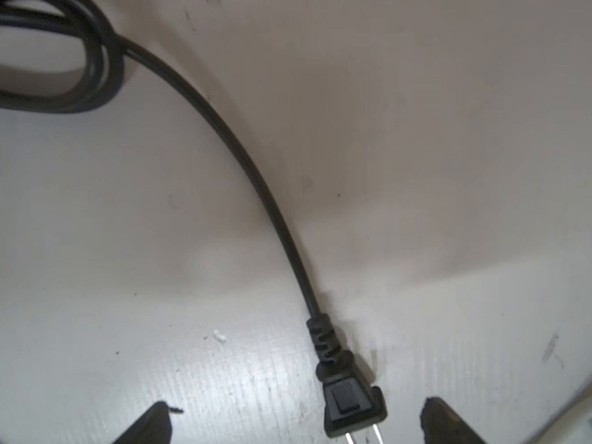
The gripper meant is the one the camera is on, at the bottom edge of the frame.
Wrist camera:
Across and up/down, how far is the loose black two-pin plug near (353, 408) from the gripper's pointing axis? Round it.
3 centimetres to the right, 3 centimetres down.

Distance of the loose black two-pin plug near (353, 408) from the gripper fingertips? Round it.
Around 5 centimetres.

